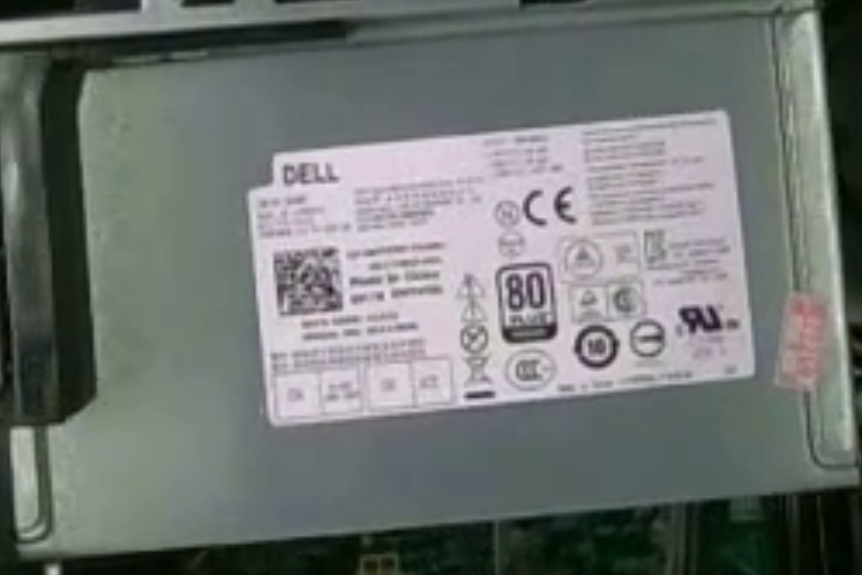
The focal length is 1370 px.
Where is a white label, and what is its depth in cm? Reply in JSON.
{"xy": [517, 264], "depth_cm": 21.6}
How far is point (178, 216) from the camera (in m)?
0.21
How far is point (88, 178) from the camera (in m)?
0.21
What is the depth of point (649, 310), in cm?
21.6
